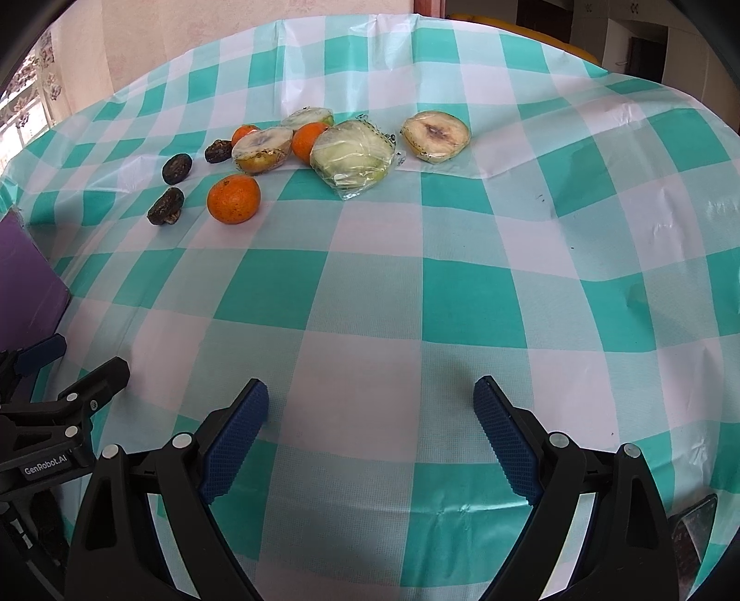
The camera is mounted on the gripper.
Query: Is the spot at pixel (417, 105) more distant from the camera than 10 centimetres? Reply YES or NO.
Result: YES
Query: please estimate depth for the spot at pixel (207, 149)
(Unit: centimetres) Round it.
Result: 26 centimetres
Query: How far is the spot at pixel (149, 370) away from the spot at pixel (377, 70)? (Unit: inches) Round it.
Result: 14 inches
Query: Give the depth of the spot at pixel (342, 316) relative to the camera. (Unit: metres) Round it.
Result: 0.14 metres
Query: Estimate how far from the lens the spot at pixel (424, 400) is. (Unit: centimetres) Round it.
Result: 12 centimetres
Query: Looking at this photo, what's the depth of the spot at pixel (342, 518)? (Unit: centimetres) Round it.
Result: 9 centimetres
